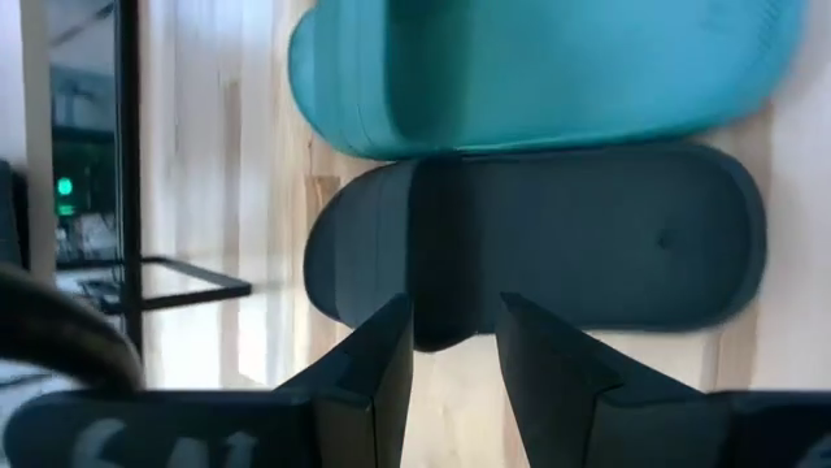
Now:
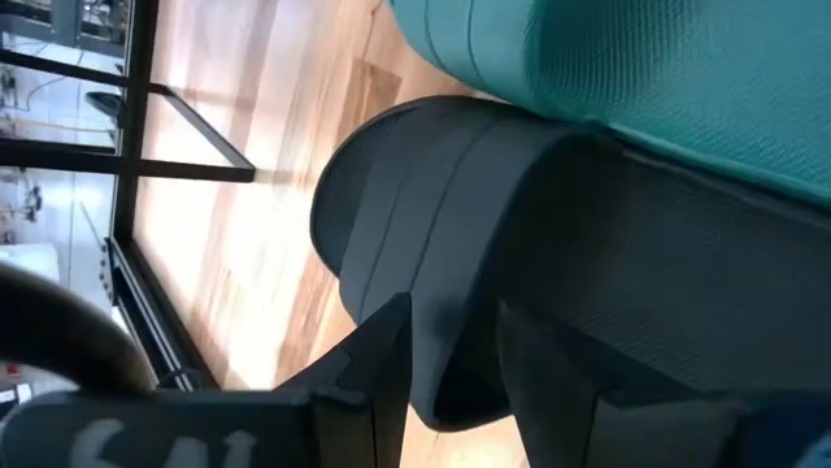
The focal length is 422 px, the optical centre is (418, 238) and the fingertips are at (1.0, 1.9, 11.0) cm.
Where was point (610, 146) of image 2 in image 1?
[453, 157]
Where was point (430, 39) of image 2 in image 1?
[344, 138]
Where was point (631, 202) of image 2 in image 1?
[480, 184]
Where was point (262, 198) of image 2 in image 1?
[261, 306]
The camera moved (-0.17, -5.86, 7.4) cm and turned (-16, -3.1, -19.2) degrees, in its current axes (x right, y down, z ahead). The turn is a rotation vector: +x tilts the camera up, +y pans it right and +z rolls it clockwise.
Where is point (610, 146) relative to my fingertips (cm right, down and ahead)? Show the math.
In image 1: (453, 157)
Lens distortion: small
With the camera's turn undone = (453, 157) rotated by (16, 3.1, 19.2) degrees = (529, 48)
Parallax in y = 48 - 146 = -98 px
Pixels from centre = 48 - 238 = -190 px
Depth = (focal length × move down - pixels from centre × move ahead) / parallax = (422 × (-5.86) - (-190) × 7.4) / (-98) = (-2472.92 - (-1406)) / (-98) = -1066.92 / (-98) = 10.9 cm
Right of the camera = (x - centre x) × depth / focal length = (610 - 418) × 10.9 / 422 = 5.0 cm
Down from the camera = (y - centre y) × depth / focal length = (146 - 238) × 10.9 / 422 = -2.4 cm
Offset = (right, down, depth) - fingertips = (5.0, -2.4, 10.9) - (1.0, 1.9, 11.0) = (4.0, -4.3, -0.1) cm
Would the fingertips close on that exact spot? no
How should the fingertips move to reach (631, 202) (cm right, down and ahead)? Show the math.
In image 1: (480, 184)
Lens distortion: small
With the camera's turn undone = (480, 184) rotated by (16, 3.1, 19.2) degrees = (545, 88)
Parallax in y = 88 - 202 = -114 px
Pixels from centre = 88 - 238 = -150 px
Depth = (focal length × move down - pixels from centre × move ahead) / parallax = (422 × (-5.86) - (-150) × 7.4) / (-114) = (-2472.92 - (-1110)) / (-114) = -1362.92 / (-114) = 12.0 cm
Right of the camera = (x - centre x) × depth / focal length = (631 - 418) × 12.0 / 422 = 6.1 cm
Down from the camera = (y - centre y) × depth / focal length = (202 - 238) × 12.0 / 422 = -1.0 cm
Offset = (right, down, depth) - fingertips = (6.1, -1.0, 12.0) - (1.0, 1.9, 11.0) = (5.1, -2.9, 1.0) cm
Would the fingertips close on that exact spot? no
